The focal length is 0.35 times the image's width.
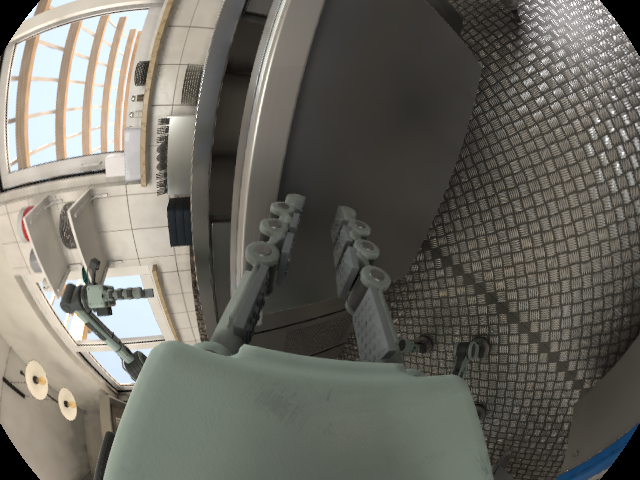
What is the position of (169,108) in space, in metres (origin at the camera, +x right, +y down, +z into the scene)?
(-0.695, -0.607, 0.734)

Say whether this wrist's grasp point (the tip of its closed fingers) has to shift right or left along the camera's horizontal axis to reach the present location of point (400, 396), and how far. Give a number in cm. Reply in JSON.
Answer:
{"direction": "right", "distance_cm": 1.9}

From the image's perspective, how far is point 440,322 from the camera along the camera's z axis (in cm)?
81.5

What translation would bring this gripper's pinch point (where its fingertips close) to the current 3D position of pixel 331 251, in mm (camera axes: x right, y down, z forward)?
(15, 23, 118)

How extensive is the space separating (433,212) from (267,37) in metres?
0.348

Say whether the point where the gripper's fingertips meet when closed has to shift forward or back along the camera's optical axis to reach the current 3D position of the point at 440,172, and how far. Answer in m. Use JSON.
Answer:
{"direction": "forward", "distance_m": 0.149}

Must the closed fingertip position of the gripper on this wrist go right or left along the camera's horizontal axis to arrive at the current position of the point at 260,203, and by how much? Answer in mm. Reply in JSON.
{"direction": "left", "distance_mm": 46}

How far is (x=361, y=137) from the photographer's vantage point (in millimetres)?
200

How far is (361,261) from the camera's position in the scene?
109 millimetres

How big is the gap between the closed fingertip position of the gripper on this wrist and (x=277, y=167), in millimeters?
57

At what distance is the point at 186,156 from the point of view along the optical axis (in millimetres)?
759

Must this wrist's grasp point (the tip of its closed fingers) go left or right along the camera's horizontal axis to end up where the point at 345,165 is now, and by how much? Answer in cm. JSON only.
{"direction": "right", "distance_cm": 2.6}

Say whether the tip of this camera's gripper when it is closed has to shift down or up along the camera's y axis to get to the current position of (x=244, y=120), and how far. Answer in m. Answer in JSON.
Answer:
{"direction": "up", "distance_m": 0.089}

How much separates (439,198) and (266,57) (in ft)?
1.085

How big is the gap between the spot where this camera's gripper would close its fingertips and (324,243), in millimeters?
106

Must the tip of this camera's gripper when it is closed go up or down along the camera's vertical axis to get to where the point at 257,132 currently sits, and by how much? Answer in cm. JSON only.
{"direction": "up", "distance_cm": 6.6}

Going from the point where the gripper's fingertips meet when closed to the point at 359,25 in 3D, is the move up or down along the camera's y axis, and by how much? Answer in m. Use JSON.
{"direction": "up", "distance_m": 0.180}

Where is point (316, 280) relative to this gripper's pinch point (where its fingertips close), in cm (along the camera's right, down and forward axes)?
(-0.3, 6.2, 13.4)

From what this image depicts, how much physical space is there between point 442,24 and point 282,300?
0.416 m

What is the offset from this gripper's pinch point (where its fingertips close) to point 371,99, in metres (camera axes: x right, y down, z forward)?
(0.051, -0.125, 0.031)
